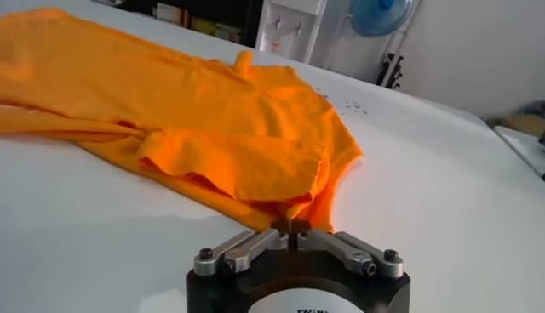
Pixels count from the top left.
**Measure the straight-line distance from pixel x=256, y=206 to pixel x=76, y=161. Report lengths in centimeters. Just the number.**
15.0

**How far off is pixel x=422, y=227 from whoever took this picture, in centimeters? Just the number.**
25.4

**pixel x=339, y=82 or pixel x=124, y=174 nearer to camera**
pixel x=124, y=174

**Pixel x=54, y=145 and pixel x=473, y=234: which of them is farther from the lens?**
pixel x=473, y=234

**Find the depth of pixel x=256, y=206. Report lengths in centimeters. Just the number.**
24.5

**What's the z-distance of pixel x=76, y=161 from the camera, in centimeters? Just the number.**
22.0

**how far between pixel x=54, y=145 and pixel x=473, y=234
Report lengths in centimeters. Just the number.**
38.2

**I need the actual distance from pixel x=124, y=174 to pixel x=422, y=227, not the on-screen one. Report lengths in centimeters. Just the number.**
26.2

